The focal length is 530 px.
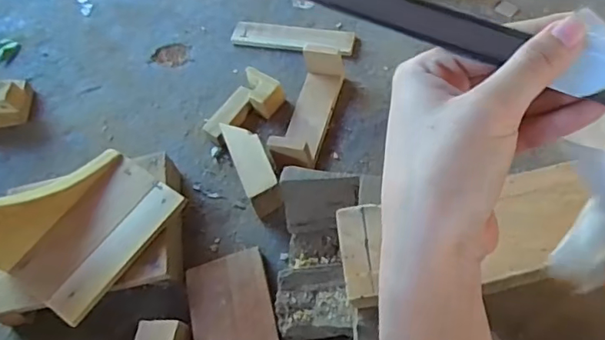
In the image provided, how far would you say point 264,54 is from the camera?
3.408 feet

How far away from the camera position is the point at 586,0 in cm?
96.8

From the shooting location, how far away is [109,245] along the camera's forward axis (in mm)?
783

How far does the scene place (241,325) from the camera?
0.758 m

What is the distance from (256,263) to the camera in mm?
790

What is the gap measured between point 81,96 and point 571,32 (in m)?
0.988

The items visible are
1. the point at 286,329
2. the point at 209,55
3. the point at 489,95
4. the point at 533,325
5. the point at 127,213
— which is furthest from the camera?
the point at 209,55

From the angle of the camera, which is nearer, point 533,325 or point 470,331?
point 470,331

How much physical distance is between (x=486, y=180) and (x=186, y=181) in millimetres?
748

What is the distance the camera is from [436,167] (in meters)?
0.196

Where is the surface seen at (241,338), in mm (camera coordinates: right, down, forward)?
(-75, 220, 751)

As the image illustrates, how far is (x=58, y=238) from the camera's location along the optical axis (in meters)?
0.803

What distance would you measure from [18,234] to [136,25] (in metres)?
0.518

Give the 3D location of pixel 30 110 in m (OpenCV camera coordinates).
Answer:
(-0.479, -0.112, 1.042)

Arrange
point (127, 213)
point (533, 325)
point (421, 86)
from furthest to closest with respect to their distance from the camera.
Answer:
point (127, 213) → point (533, 325) → point (421, 86)

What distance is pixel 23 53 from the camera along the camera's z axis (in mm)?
1141

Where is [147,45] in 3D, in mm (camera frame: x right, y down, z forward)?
(-296, -245, 1083)

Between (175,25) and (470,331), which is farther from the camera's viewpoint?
(175,25)

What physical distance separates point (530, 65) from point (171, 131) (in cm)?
82.9

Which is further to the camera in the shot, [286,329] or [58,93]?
[58,93]

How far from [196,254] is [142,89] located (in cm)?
35.7

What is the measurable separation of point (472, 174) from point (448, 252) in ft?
0.105

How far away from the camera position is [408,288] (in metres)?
0.208
